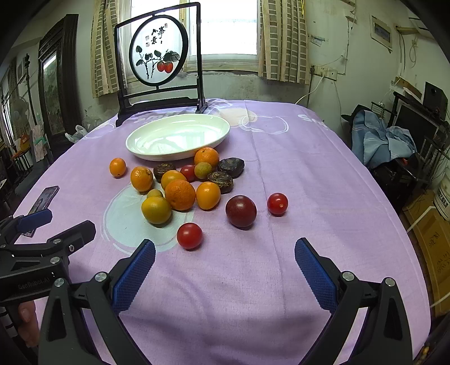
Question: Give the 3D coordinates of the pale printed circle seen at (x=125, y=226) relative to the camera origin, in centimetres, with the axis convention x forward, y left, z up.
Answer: [21.6, 14.4, -5.0]

